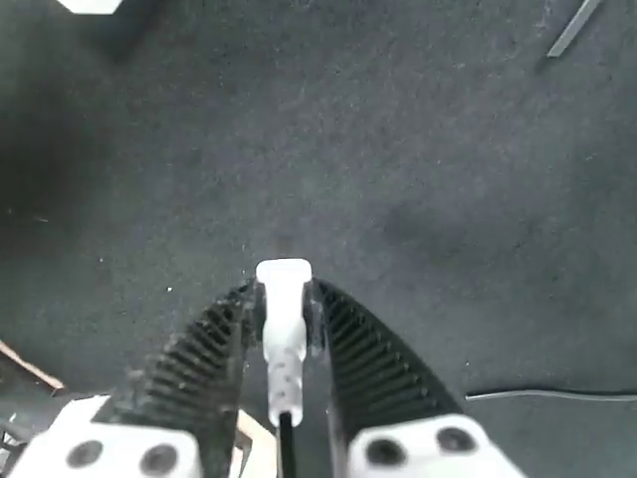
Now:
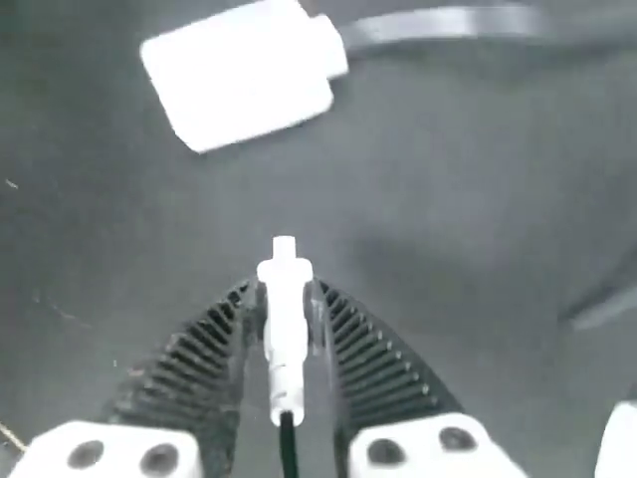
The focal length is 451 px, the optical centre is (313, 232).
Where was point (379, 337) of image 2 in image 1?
on the gripper
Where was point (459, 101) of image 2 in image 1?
out of view
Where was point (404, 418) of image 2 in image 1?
on the gripper
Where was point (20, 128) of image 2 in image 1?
out of view
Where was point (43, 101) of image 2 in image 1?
out of view
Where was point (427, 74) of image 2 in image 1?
out of view
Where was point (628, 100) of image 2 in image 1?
out of view
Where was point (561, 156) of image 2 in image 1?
out of view
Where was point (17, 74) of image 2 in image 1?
out of view
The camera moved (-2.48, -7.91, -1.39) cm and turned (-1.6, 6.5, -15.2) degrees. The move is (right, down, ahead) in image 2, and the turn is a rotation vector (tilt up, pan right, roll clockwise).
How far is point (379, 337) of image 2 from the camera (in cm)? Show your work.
In image 1: it moves with the camera, so can't triangulate
Depth by eye ≈ 10.3 cm
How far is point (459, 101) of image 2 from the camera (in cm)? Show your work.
In image 1: out of view, so can't triangulate
Depth by eye ≈ 15.8 cm
